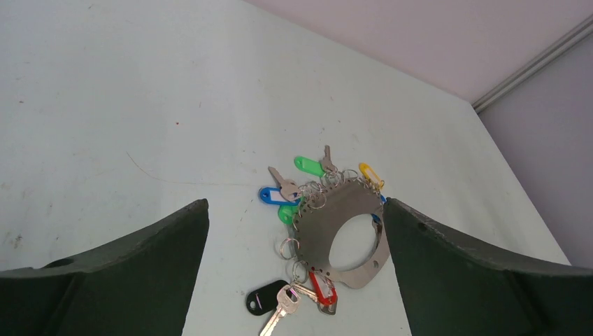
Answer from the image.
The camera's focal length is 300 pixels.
> For alignment with the silver key at x=282, y=306, is a left correction of the hand required? Write 1 for yes and 0 for no.
1
> From this vantage point, how far off is the silver key at x=282, y=306?
The z-distance from the camera to the silver key at x=282, y=306 is 27.8 cm.
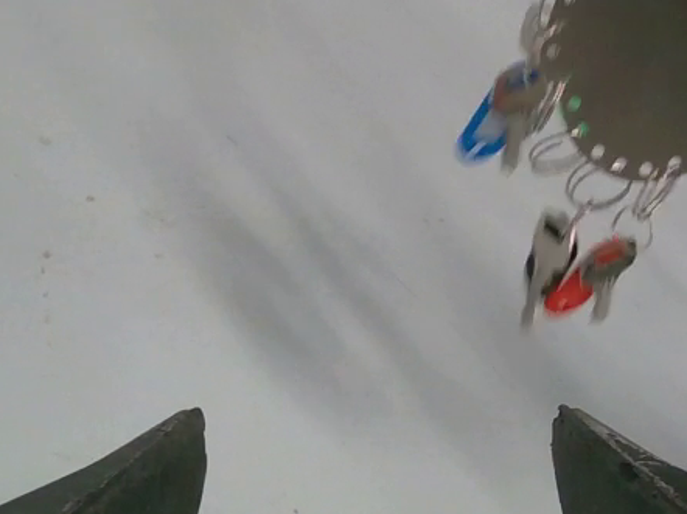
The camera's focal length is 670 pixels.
> For alignment with the keys at x=569, y=288, is a left correction of the hand required? Write 1 for yes and 0 for no.
0
> From this vantage point, how far off is the keys at x=569, y=288?
The z-distance from the camera to the keys at x=569, y=288 is 28.1 cm.
